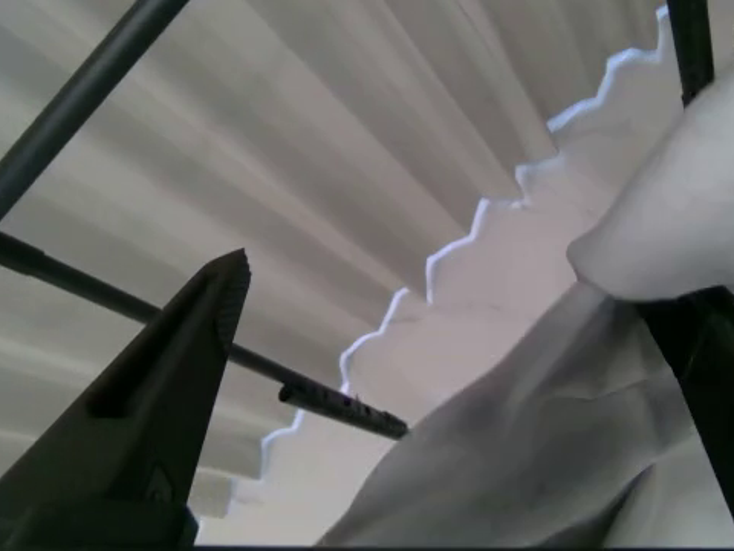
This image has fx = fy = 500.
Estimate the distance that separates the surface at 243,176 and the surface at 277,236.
0.191 meters.
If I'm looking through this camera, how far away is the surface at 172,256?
1.150 meters.
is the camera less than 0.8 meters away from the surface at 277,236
No.
